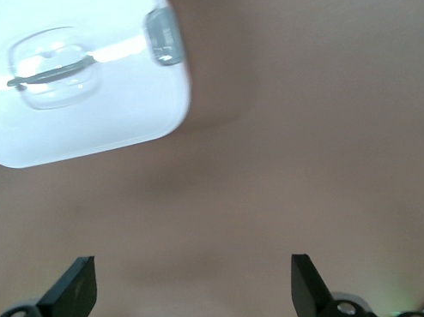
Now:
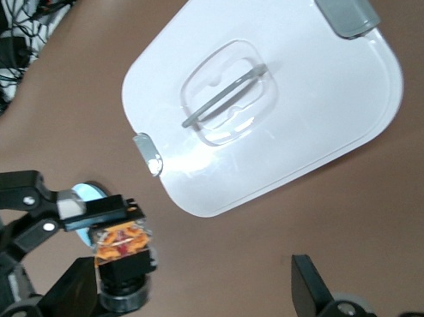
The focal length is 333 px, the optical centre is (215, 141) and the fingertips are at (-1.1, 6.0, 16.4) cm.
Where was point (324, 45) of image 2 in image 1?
[143, 62]
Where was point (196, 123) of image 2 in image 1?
[20, 84]
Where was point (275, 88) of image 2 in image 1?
[100, 79]
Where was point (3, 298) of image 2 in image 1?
out of view
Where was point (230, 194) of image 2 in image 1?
[41, 152]
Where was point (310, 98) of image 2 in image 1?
[124, 96]
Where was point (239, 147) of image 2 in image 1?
[58, 116]
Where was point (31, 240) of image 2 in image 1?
out of view
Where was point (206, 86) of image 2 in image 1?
[37, 55]
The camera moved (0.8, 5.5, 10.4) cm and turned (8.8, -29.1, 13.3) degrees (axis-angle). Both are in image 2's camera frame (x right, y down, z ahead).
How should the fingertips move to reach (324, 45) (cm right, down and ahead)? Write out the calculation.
Same point in image 1: (143, 62)
Lens distortion: small
Without the rotation = (143, 62) rotated by (-8.8, 29.1, -13.3) degrees = (304, 113)
Parallax in y = 113 - 45 = 68 px
Pixels from centre = 113 - 141 = -28 px
Depth = (focal length * move down - pixels from centre * move ahead) / parallax = (333 * 5.5 - (-28) * 10.4) / 68 = (1831.5 - (-291.2)) / 68 = 2122.7 / 68 = 31.2 cm
Right of the camera = (x - centre x) * depth / focal length = (324 - 215) * 31.2 / 333 = 10.2 cm
Down from the camera = (y - centre y) * depth / focal length = (45 - 141) * 31.2 / 333 = -9.0 cm
From the fingertips = (right, down, depth) - fingertips = (10.2, -9.0, 31.2) - (-1.1, 6.0, 16.4) = (11.3, -15.0, 14.8) cm
Between the fingers? no
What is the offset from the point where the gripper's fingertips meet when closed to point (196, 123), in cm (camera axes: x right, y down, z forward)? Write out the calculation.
Same point in image 1: (20, 84)
Lens distortion: small
Without the rotation = (20, 84) rotated by (-8.8, 29.1, -13.3) degrees = (206, 162)
Parallax in y = 162 - 123 = 39 px
Pixels from centre = 162 - 141 = 21 px
Depth = (focal length * move down - pixels from centre * move ahead) / parallax = (333 * 5.5 - 21 * 10.4) / 39 = (1831.5 - 218.4) / 39 = 1613.1 / 39 = 41.4 cm
Right of the camera = (x - centre x) * depth / focal length = (196 - 215) * 41.4 / 333 = -2.4 cm
Down from the camera = (y - centre y) * depth / focal length = (123 - 141) * 41.4 / 333 = -2.2 cm
From the fingertips = (right, down, depth) - fingertips = (-2.4, -2.2, 41.4) - (-1.1, 6.0, 16.4) = (-1.3, -8.2, 25.0) cm
Between the fingers? no
